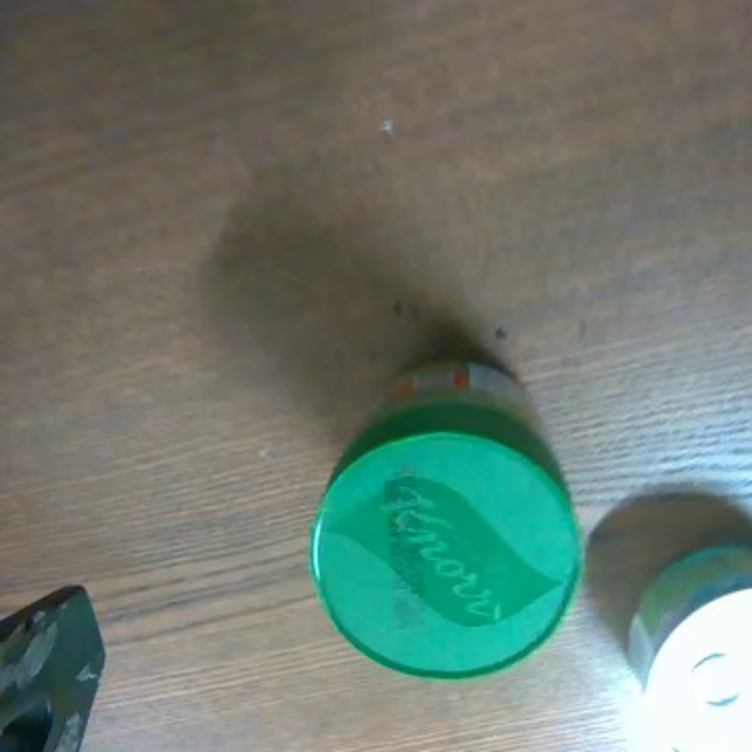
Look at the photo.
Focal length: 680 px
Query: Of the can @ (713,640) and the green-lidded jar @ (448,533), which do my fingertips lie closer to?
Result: It's the green-lidded jar.
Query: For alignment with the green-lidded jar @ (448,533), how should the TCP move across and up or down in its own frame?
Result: Move 2 mm left and 30 mm down.
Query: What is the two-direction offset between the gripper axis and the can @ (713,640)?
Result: Move 86 mm right and 102 mm down.
